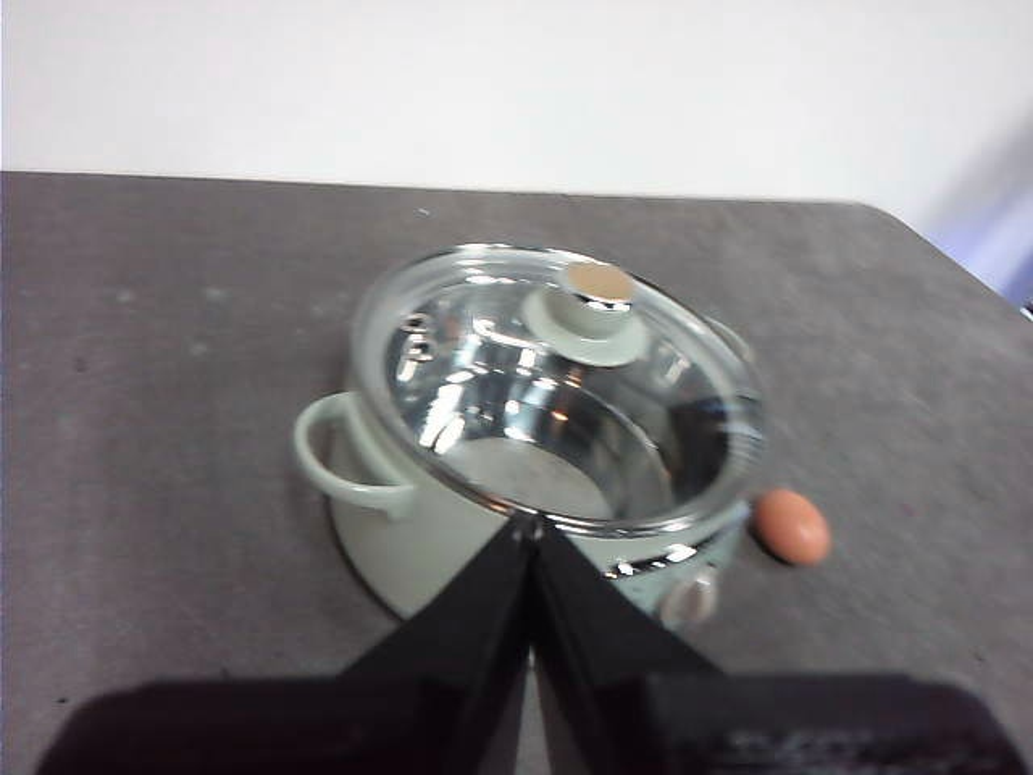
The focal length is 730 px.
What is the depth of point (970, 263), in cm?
137.3
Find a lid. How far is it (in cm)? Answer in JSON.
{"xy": [557, 389], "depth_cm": 52.4}
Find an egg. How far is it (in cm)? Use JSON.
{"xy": [793, 528], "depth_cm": 50.8}
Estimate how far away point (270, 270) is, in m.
0.645
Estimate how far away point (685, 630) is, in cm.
46.3
